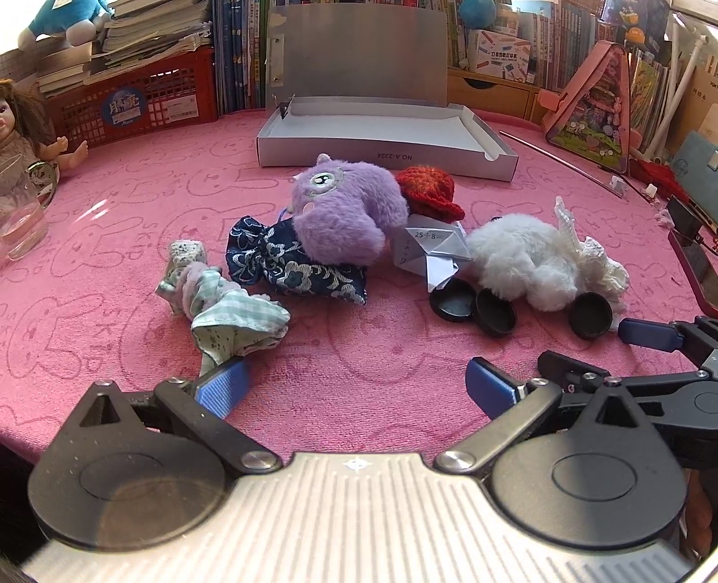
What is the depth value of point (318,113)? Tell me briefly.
Approximately 49.8 cm.
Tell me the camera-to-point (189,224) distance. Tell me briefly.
Its depth is about 26.7 cm.
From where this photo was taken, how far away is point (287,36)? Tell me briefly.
Maybe 45.0 cm.
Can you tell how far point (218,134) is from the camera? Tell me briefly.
Looks like 44.8 cm.
